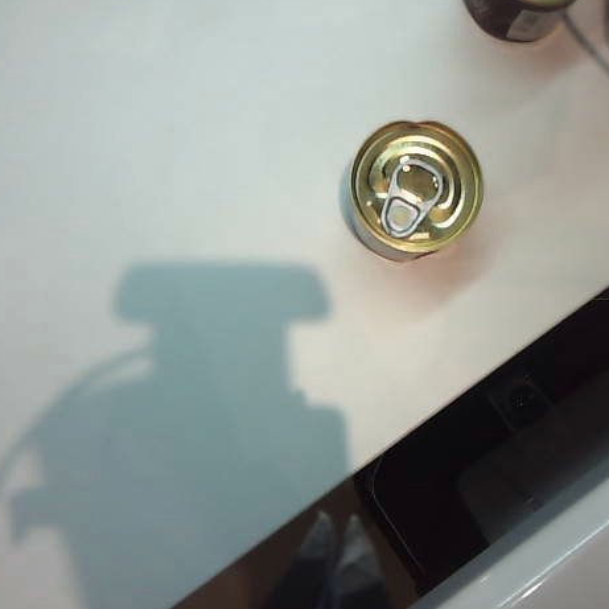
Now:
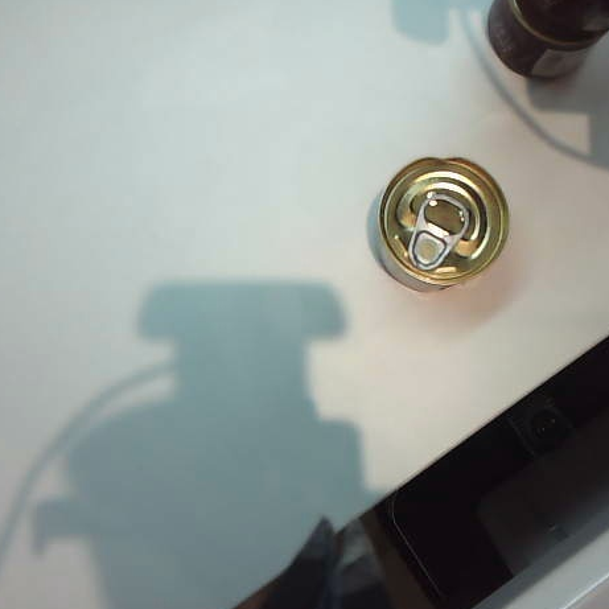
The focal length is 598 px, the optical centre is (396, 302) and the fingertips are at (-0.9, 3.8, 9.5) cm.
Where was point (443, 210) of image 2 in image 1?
[416, 176]
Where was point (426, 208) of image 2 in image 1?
[399, 173]
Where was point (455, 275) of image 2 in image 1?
[429, 242]
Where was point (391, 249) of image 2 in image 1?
[364, 216]
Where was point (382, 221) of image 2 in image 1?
[354, 188]
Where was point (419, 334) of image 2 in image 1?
[394, 305]
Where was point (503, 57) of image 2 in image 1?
[478, 18]
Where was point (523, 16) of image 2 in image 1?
out of view
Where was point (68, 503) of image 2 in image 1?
[40, 493]
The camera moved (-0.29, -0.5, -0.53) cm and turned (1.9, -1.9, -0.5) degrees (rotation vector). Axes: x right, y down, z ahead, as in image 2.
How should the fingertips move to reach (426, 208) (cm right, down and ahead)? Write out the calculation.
Same point in image 1: (399, 173)
Lens distortion: small
With the camera's turn undone = (399, 173) rotated by (-1.9, 1.9, 0.5) degrees = (420, 194)
Shift in y = 194 - 208 = -14 px
Pixels from centre = 194 - 302 = -108 px
Depth = (focal length * move down - pixels from centre * move ahead) / shift = (598 * (-0.5) - (-108) * (-0.53)) / (-14) = (-299 - 57.24) / (-14) = -356.24 / (-14) = 25.4 cm
Right of the camera = (x - centre x) * depth / focal length = (426 - 396) * 25.4 / 598 = 1.3 cm
Down from the camera = (y - centre y) * depth / focal length = (208 - 302) * 25.4 / 598 = -4.0 cm
From the fingertips = (right, down, depth) - fingertips = (1.3, -4.0, 25.4) - (-0.9, 3.8, 9.5) = (2.2, -7.8, 15.9) cm
Between the fingers? no
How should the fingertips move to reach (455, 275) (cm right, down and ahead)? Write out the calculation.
Same point in image 1: (429, 242)
Lens distortion: small
With the camera's turn undone = (429, 242) rotated by (-1.9, 1.9, 0.5) degrees = (449, 262)
Shift in y = 262 - 275 = -13 px
Pixels from centre = 262 - 302 = -40 px
Depth = (focal length * move down - pixels from centre * move ahead) / shift = (598 * (-0.5) - (-40) * (-0.53)) / (-13) = (-299 - 21.2) / (-13) = -320.2 / (-13) = 24.6 cm
Right of the camera = (x - centre x) * depth / focal length = (455 - 396) * 24.6 / 598 = 2.4 cm
Down from the camera = (y - centre y) * depth / focal length = (275 - 302) * 24.6 / 598 = -1.1 cm
From the fingertips = (right, down, depth) - fingertips = (2.4, -1.1, 24.6) - (-0.9, 3.8, 9.5) = (3.3, -4.9, 15.1) cm
Between the fingers? no
